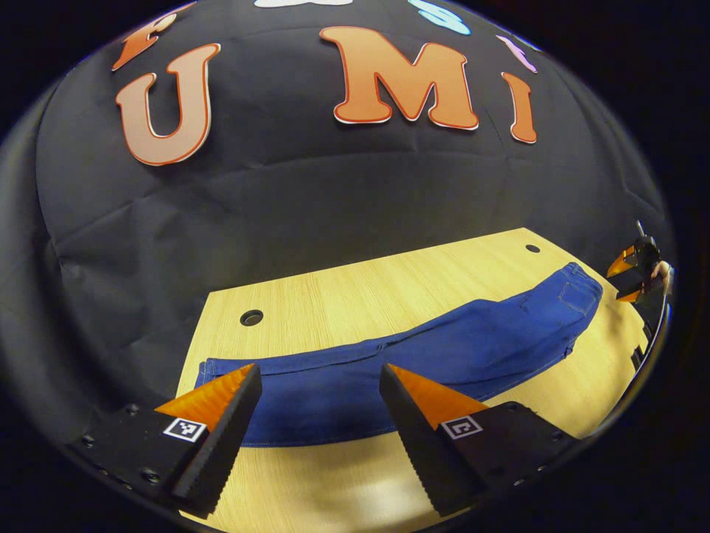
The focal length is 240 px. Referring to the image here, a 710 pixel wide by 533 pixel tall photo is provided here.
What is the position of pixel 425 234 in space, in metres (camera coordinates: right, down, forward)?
(0.203, -0.102, 0.647)

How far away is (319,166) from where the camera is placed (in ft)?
1.482

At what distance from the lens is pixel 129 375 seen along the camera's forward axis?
1.252 feet

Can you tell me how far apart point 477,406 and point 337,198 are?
502mm

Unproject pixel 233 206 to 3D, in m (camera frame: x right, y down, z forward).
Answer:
(-0.262, -0.153, 0.454)

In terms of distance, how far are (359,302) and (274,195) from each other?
1.081ft

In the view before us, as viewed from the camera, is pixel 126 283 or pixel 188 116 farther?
pixel 126 283

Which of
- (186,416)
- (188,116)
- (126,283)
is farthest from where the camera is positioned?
(126,283)

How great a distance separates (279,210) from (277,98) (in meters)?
0.283

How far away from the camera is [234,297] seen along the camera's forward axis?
1.871ft

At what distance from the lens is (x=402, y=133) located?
1.447 feet

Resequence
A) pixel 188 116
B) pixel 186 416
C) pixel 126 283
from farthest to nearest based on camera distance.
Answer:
pixel 126 283
pixel 188 116
pixel 186 416

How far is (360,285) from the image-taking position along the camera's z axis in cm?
58.2

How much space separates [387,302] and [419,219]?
26.9cm

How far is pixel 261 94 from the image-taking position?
1.015 ft

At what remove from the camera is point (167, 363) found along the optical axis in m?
0.487

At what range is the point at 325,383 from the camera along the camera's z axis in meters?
0.330

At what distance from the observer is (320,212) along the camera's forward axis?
52.3cm

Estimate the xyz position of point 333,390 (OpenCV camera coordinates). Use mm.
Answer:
(-26, 216, 318)

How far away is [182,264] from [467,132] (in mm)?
829

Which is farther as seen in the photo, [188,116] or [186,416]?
[188,116]

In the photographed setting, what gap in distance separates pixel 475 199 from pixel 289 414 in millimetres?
732
